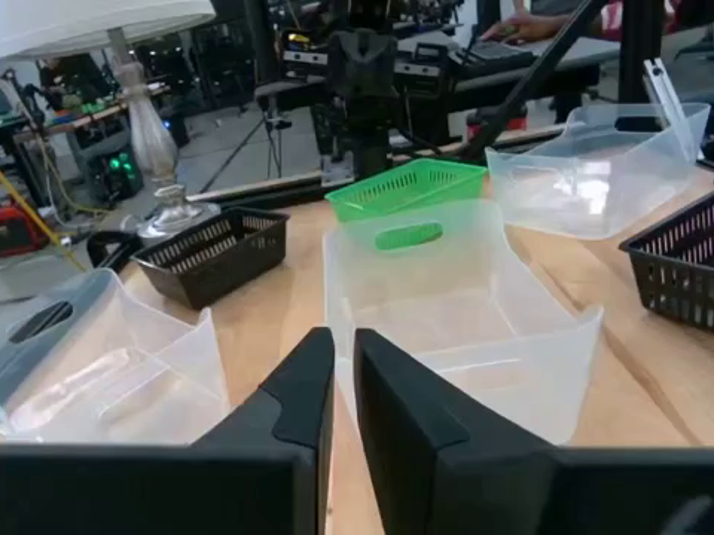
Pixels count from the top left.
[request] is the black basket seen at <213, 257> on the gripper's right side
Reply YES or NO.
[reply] NO
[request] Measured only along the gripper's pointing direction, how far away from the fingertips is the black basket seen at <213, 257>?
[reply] 14.6 inches
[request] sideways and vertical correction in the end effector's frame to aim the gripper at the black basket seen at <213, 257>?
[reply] left 3.8 inches, down 3.9 inches
